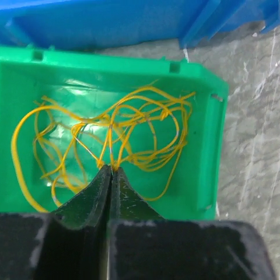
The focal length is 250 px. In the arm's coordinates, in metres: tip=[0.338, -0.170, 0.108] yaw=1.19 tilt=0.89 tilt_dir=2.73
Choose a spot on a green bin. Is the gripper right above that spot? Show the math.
Green bin: pixel (99, 58)
Spot straight below the gripper: (114, 159)
Offset right in the image ~ -0.010 m
Offset up in the image ~ 0.070 m
Image right, in the arm's axes = (cos(yaw), sin(yaw)) = (cos(1.19), sin(1.19)) = (0.372, 0.928)
Image up, in the arm's axes = (-sin(yaw), cos(yaw)) = (-0.928, 0.372)
Move = offset right * image right + offset up * image up = -0.010 * (0.372, 0.928) + 0.070 * (-0.928, 0.372) = (-0.069, 0.017) m
Target = tip + move = (0.338, -0.170) + (-0.069, 0.017) = (0.269, -0.153) m
Distance to move = sqrt((-0.069)**2 + 0.017**2) = 0.071 m
Lined up (within 0.02 m)? 0.071 >= 0.02, so no
